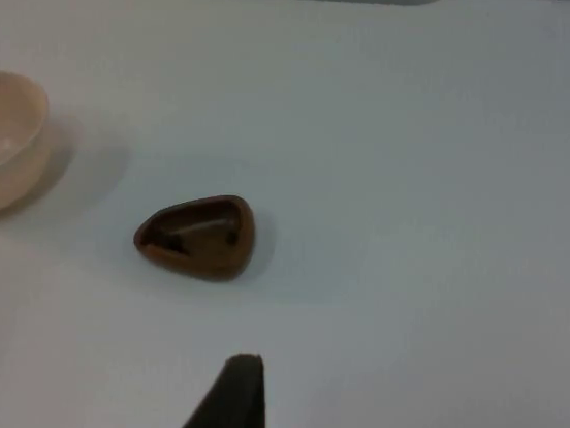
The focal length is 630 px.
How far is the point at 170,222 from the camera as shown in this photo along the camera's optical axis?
503 mm

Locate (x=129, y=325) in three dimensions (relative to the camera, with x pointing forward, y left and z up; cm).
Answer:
(46.1, 11.4, -8.1)

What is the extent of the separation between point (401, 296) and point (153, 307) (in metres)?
0.183

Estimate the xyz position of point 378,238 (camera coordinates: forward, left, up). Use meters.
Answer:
(0.495, -0.074, -0.019)

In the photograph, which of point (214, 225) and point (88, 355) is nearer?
point (88, 355)

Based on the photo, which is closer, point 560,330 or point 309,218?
point 560,330

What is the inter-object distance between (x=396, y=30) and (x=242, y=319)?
389 millimetres

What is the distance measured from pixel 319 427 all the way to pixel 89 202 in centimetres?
28.4

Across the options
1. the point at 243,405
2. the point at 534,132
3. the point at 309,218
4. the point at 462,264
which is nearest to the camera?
the point at 243,405

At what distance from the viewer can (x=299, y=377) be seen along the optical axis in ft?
1.379

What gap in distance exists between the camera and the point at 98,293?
1.583ft

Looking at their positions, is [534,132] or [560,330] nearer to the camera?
[560,330]

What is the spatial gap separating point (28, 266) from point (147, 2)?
0.397 metres

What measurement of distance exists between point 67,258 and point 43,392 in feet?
0.379

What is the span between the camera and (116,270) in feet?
1.627

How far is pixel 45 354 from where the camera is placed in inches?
17.72

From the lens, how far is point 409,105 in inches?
23.60

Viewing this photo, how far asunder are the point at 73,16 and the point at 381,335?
1.816 ft

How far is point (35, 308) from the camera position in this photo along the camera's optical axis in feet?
1.568

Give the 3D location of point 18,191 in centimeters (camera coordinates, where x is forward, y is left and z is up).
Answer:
(52.1, 21.8, 1.8)

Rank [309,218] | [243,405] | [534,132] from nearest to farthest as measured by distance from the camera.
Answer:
1. [243,405]
2. [309,218]
3. [534,132]

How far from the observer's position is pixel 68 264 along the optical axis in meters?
0.505

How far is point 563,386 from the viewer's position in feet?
1.314
